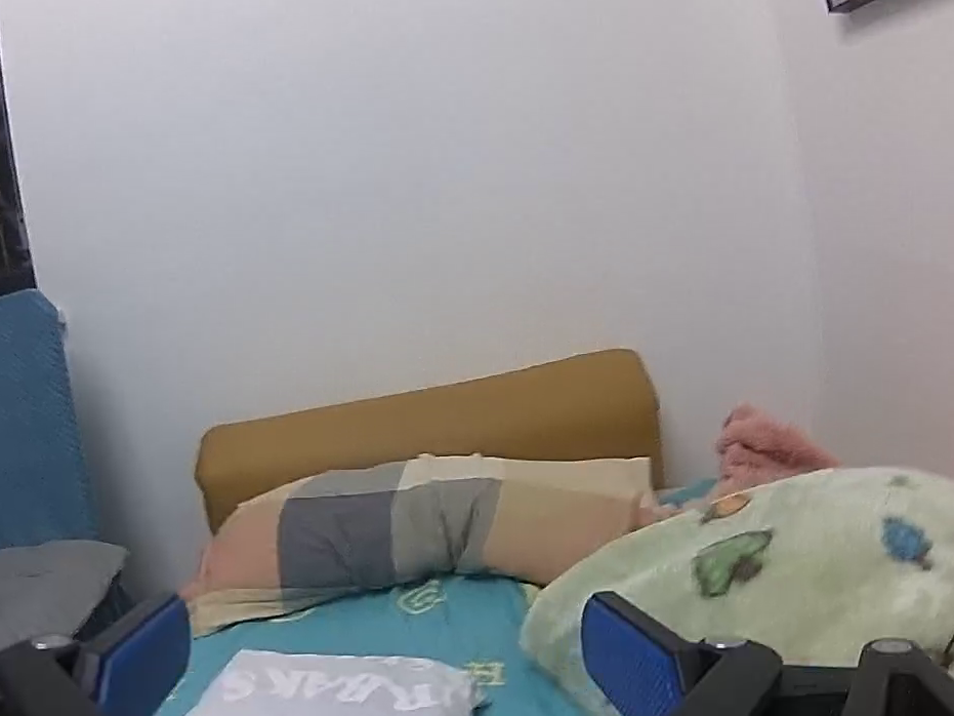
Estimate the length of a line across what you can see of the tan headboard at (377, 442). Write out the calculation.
Real span: about 84.2 cm
Edges: (197, 461), (657, 414)
Span in pixels = sqrt((657 - 197)^2 + (461 - 414)^2) = 462 px
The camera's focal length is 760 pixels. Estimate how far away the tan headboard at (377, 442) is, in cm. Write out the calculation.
Distance from the camera = focal length * real span / span in pixels = 760 * 84.2 / 462 = 138.5 cm
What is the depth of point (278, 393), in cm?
146.9
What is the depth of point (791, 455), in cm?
96.0
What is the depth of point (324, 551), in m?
1.06
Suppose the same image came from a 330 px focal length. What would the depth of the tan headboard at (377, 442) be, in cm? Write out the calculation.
Distance from the camera = focal length * real span / span in pixels = 330 * 84.2 / 462 = 60.1 cm
